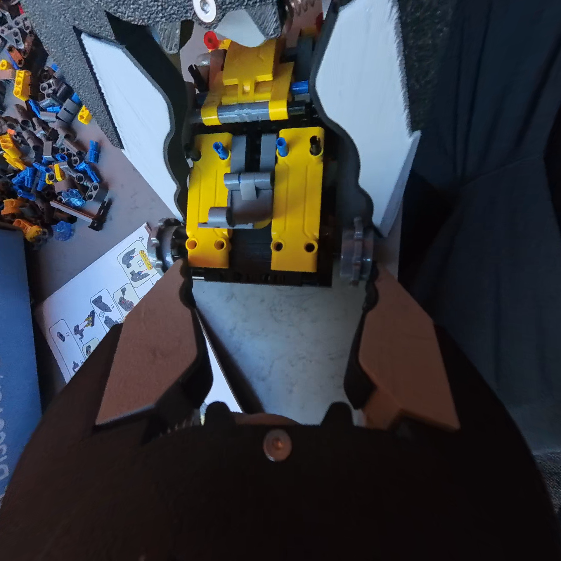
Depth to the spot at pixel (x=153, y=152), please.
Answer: 10.4 centimeters
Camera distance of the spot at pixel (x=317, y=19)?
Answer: 12.2 centimeters
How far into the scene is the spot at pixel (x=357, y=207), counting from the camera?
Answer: 14.7 centimeters
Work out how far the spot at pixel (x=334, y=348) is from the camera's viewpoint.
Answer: 15.3 centimeters
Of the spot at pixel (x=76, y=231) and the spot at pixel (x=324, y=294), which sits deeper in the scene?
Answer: the spot at pixel (x=76, y=231)
